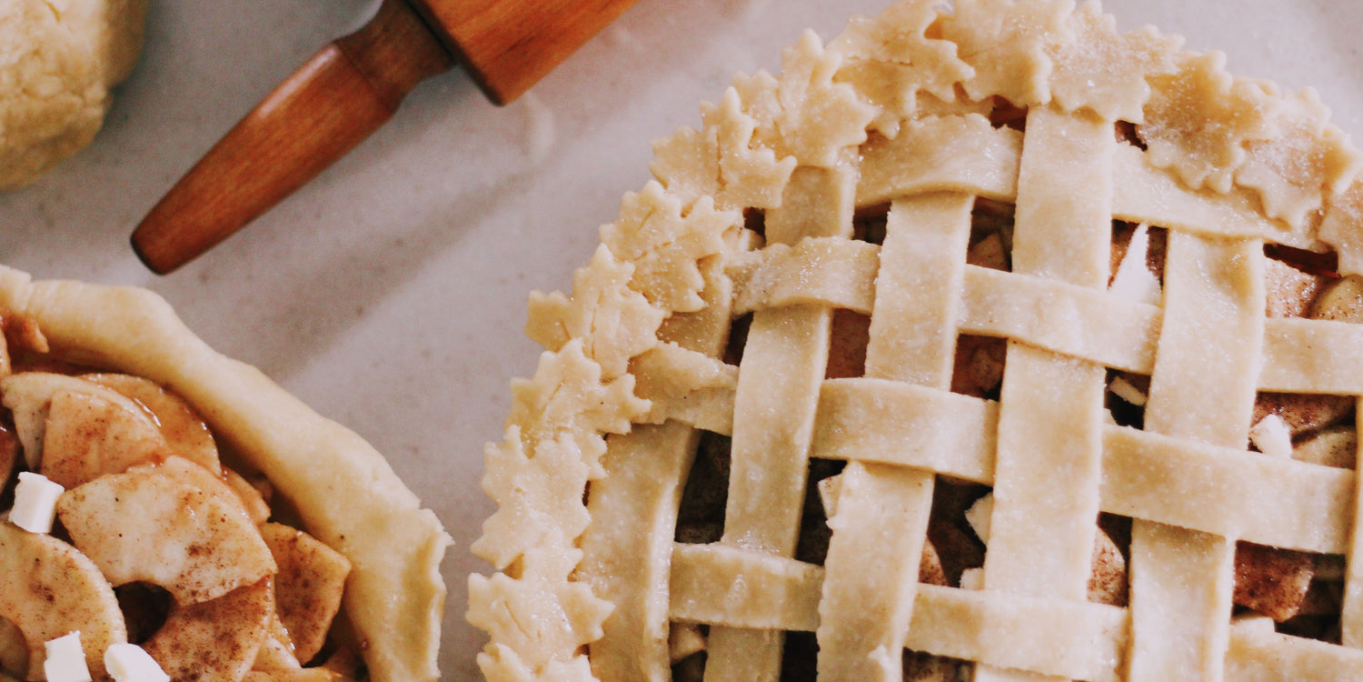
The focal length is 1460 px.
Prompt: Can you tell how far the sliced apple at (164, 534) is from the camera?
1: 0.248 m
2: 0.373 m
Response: 2

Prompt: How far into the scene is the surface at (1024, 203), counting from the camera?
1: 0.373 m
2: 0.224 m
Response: 1

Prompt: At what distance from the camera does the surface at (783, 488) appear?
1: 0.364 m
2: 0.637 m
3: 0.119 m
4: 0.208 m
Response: 1

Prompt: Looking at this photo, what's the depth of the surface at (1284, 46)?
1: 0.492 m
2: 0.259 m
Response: 1

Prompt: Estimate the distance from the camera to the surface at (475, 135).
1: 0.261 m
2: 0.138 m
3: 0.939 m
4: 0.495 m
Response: 4

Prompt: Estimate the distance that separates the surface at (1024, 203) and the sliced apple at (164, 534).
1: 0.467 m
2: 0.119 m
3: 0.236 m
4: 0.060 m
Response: 3

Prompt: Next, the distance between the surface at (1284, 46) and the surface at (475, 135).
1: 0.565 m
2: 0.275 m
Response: 2

